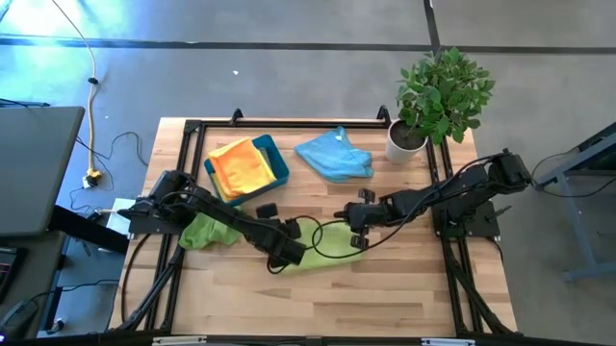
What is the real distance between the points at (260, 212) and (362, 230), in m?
0.305
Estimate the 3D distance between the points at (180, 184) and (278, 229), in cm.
24.9
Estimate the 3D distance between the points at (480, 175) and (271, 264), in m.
0.595
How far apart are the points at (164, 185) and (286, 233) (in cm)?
31.3
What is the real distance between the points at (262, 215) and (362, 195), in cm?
30.5
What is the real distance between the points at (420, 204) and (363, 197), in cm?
21.0
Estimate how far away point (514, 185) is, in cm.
66.8
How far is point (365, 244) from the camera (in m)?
0.887
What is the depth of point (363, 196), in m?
0.925
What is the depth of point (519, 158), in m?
0.679
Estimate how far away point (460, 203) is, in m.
0.884
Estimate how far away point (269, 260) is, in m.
0.898
